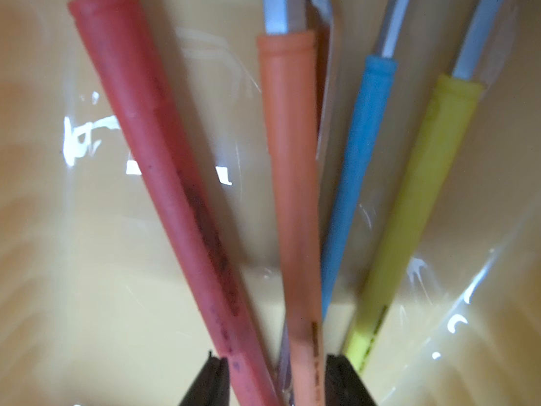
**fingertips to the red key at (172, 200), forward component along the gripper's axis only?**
Approx. 0.4 inches

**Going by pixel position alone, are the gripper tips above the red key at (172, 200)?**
No

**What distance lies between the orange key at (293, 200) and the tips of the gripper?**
Approx. 2.1 inches

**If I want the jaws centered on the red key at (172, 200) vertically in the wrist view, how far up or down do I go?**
1.9 inches up

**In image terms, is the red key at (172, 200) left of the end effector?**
Yes

